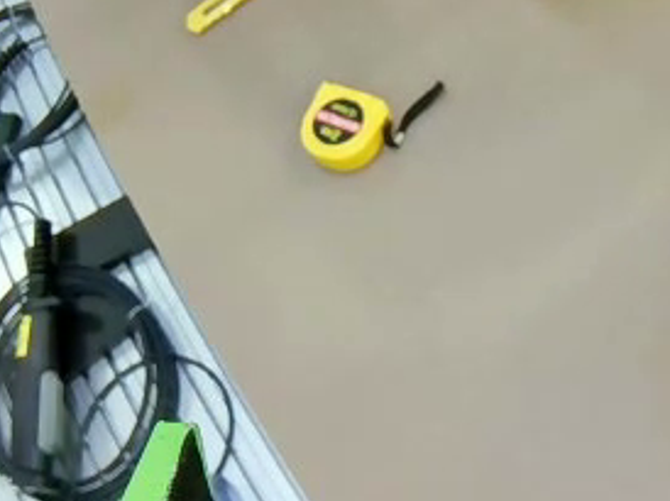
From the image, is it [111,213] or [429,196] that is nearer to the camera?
[429,196]

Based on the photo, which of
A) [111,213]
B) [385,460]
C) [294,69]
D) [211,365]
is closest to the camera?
[385,460]

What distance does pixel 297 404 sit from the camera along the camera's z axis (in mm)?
584

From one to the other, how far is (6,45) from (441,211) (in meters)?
0.646

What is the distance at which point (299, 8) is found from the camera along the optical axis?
0.699 meters

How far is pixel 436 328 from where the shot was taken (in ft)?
1.878

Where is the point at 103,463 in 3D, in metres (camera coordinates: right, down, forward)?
(-0.211, 0.193, 0.775)

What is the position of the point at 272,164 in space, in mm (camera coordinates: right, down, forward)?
(-47, -63, 654)

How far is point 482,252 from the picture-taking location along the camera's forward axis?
581 mm

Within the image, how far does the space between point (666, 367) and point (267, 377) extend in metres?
0.260

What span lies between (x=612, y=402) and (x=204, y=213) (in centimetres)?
32.2

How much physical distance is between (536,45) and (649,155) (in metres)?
0.121

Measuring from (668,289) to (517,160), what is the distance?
0.138 meters

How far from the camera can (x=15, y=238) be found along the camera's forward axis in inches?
35.19

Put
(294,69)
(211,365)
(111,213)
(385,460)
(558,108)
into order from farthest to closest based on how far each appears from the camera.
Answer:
1. (111,213)
2. (211,365)
3. (294,69)
4. (558,108)
5. (385,460)

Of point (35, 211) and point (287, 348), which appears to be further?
point (35, 211)

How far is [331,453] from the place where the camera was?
566 mm

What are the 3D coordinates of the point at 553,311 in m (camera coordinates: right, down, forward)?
(0.138, 0.040, 0.553)

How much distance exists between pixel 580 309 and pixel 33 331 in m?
0.496

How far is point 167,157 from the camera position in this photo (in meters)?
0.687

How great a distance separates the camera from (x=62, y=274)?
0.829 m

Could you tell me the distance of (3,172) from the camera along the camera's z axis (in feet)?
3.037

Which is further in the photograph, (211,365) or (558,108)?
(211,365)
